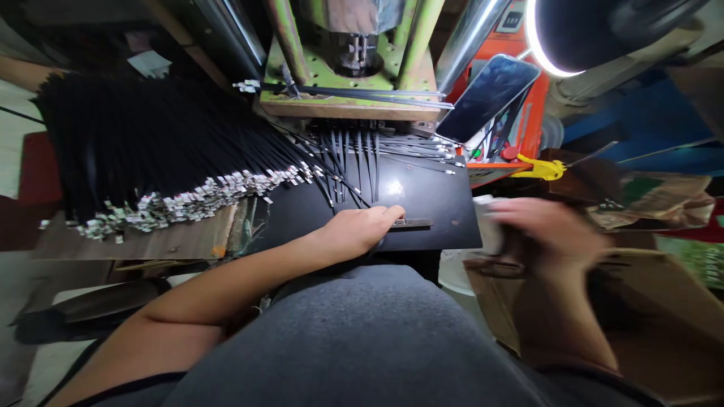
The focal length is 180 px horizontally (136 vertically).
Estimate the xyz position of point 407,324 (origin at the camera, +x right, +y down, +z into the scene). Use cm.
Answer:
(3.8, 16.3, 17.5)

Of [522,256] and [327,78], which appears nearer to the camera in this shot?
[522,256]

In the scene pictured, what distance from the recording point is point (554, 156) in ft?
2.233

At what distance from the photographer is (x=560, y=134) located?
895 mm

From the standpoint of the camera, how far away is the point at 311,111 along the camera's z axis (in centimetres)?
25.9

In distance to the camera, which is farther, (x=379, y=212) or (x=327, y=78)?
(x=327, y=78)

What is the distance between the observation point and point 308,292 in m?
0.199

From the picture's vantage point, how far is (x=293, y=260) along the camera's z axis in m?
0.188

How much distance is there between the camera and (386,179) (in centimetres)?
35.6

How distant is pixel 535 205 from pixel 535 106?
0.445 meters

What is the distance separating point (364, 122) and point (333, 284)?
1.224ft

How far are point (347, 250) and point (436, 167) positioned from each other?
296mm

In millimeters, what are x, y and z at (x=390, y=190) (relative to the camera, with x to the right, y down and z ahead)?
(41, -27, 349)

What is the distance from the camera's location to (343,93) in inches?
10.10

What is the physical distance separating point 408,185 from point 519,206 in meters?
0.191

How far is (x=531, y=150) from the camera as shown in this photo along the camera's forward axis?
1.445ft

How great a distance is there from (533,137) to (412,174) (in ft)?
1.133

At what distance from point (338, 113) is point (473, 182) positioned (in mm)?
500

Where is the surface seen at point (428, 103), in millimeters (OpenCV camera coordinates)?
(90, -196, 266)

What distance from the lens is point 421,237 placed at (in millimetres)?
325
